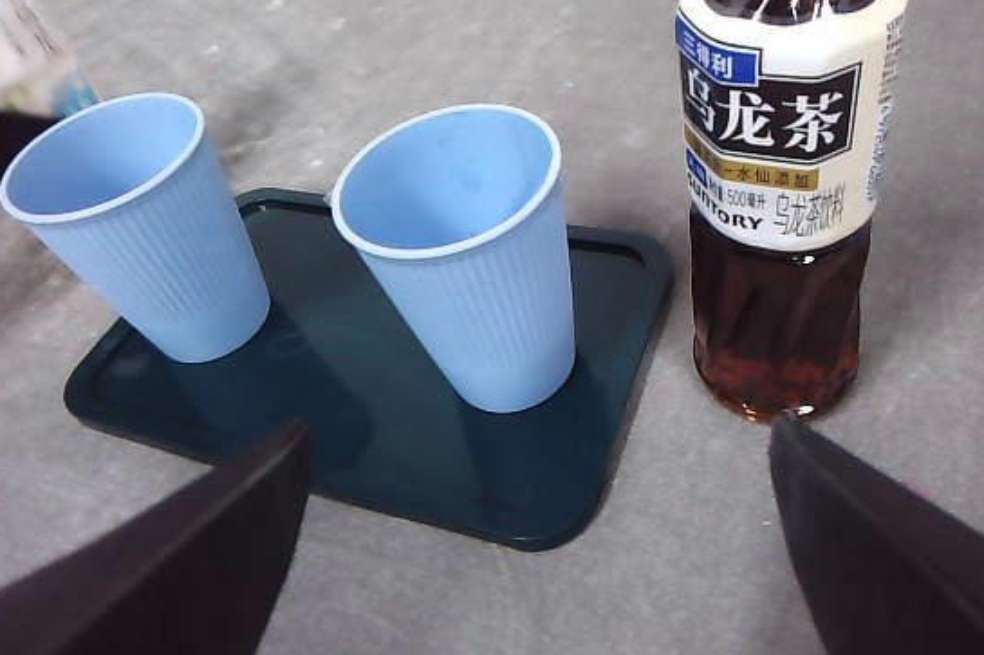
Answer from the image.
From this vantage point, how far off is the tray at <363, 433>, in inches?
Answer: 13.3 inches
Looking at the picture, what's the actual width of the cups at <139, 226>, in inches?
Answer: 2.9 inches
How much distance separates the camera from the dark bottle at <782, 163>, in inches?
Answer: 8.6 inches
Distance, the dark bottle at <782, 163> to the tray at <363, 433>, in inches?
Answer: 8.2 inches
